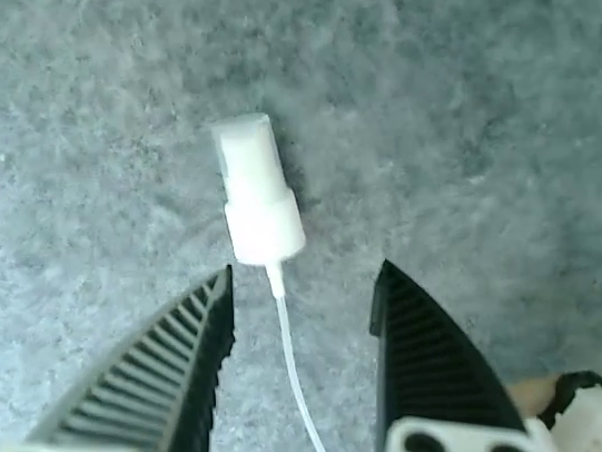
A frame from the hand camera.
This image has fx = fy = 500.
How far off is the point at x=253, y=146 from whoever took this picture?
About 14.7 centimetres
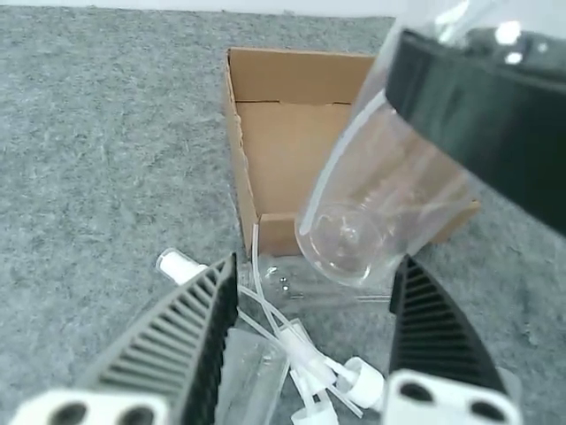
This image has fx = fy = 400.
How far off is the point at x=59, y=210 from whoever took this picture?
About 26.1 centimetres
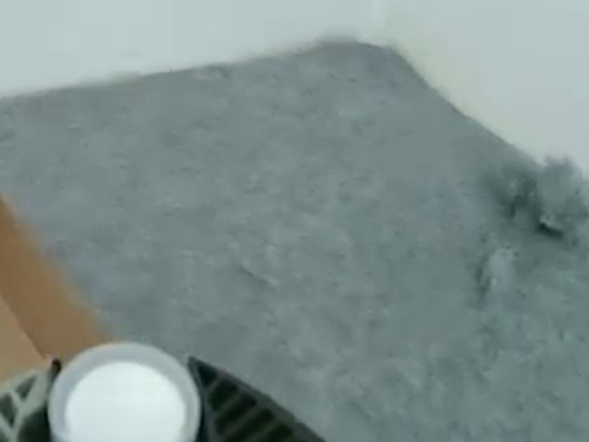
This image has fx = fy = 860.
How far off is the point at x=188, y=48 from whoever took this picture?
About 69.0 centimetres
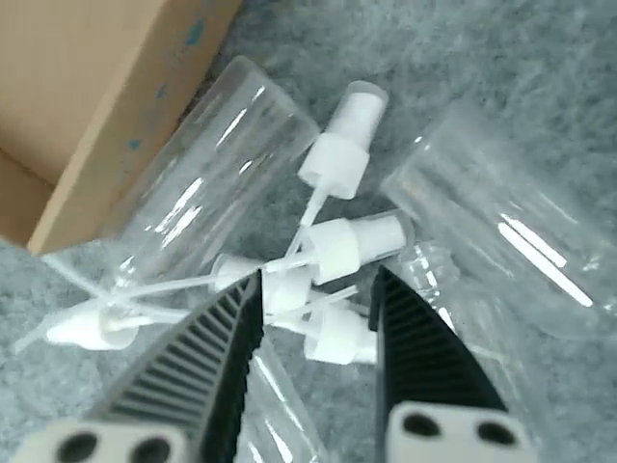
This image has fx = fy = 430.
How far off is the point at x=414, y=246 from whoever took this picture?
About 18.7 centimetres
